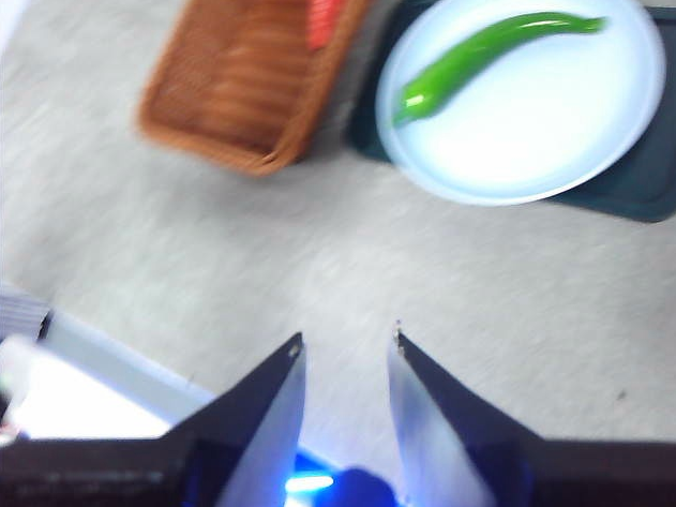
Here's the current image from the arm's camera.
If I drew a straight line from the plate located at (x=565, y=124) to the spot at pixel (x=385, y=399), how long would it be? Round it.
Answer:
about 0.25 metres
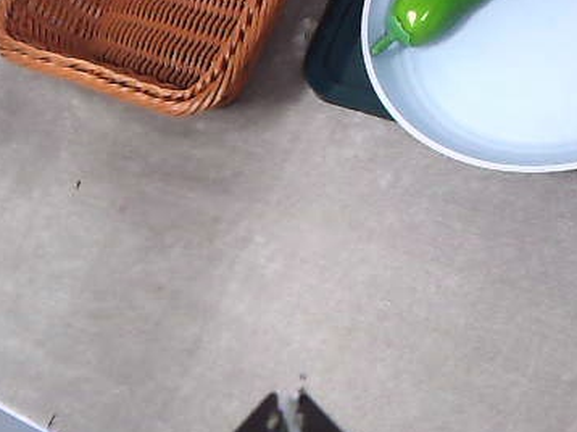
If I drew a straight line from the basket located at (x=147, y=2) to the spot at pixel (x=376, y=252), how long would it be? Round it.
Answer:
about 0.25 metres
